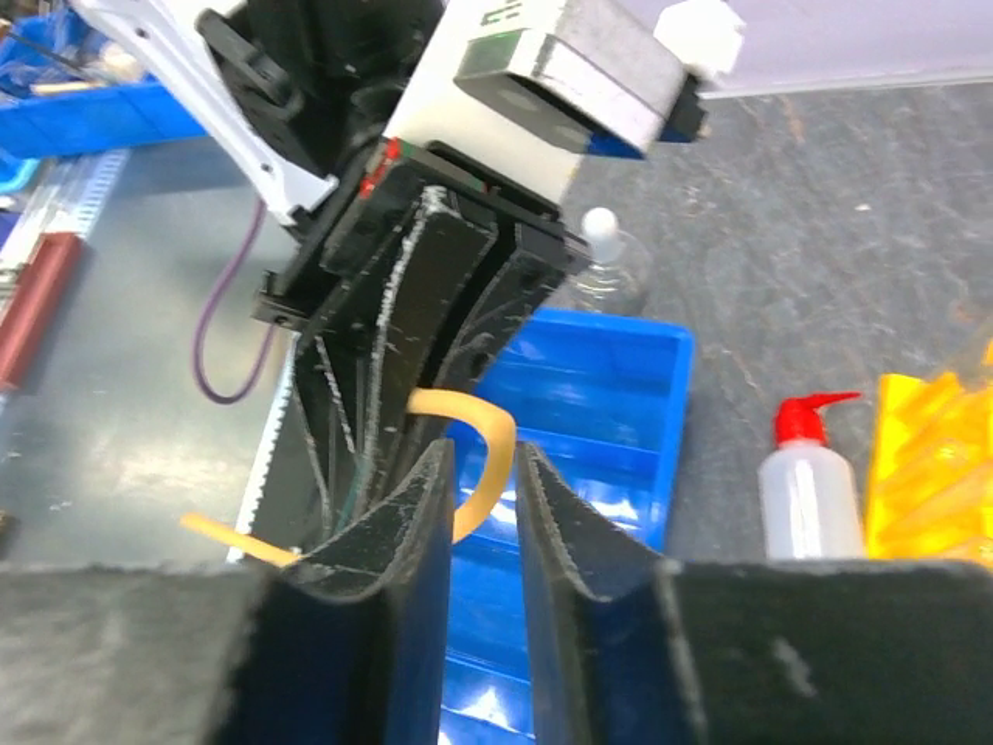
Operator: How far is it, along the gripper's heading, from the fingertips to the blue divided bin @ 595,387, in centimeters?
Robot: About 24.7 cm.
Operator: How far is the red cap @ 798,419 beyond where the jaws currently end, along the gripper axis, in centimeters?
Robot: Estimated 17.4 cm.
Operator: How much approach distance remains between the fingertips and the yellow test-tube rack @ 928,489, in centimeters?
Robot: Around 10.6 cm forward.
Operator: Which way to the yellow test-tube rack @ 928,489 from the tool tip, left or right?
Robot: Right, I think.
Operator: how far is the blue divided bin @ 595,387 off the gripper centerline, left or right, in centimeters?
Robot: Roughly 9.0 cm to the right.
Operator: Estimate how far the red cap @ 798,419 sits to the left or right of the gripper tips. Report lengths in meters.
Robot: 0.222 m to the right, approximately.
